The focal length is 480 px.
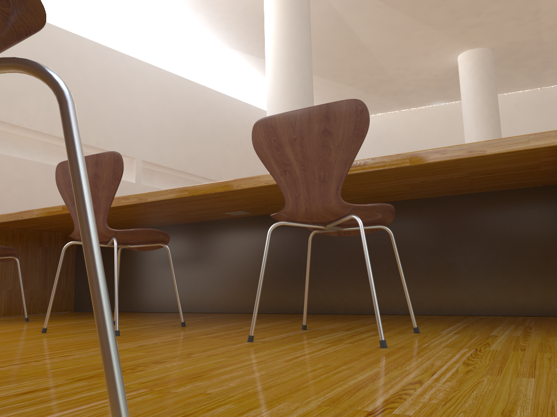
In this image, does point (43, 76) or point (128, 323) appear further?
point (128, 323)

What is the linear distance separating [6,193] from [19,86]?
0.89 m

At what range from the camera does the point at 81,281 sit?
11.4 feet

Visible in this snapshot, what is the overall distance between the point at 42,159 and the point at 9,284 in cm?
154

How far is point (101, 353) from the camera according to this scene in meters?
0.35

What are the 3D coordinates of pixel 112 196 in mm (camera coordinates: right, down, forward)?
(-633, -47, 1844)

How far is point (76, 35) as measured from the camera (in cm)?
445

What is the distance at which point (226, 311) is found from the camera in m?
2.83

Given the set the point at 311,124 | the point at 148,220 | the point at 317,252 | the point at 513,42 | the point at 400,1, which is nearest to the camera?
the point at 311,124

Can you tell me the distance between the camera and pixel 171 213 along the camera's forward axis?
261cm

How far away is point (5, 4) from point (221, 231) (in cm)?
260

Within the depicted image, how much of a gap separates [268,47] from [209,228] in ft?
6.92

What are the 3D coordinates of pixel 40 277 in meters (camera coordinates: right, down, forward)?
(-1.62, 0.47, 3.27)

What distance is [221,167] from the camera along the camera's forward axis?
6.26 m

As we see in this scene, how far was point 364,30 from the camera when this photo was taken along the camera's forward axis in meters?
5.63

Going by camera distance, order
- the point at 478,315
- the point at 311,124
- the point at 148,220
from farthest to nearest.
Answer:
the point at 148,220 > the point at 478,315 > the point at 311,124

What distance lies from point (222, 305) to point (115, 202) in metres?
0.91

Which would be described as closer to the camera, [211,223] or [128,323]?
[128,323]

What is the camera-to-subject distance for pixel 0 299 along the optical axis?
3022 mm

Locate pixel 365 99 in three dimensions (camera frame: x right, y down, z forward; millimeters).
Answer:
(1386, -1743, 7708)

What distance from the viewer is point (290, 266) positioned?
105 inches

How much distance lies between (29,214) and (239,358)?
2037 mm

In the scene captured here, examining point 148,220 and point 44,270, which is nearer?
point 148,220
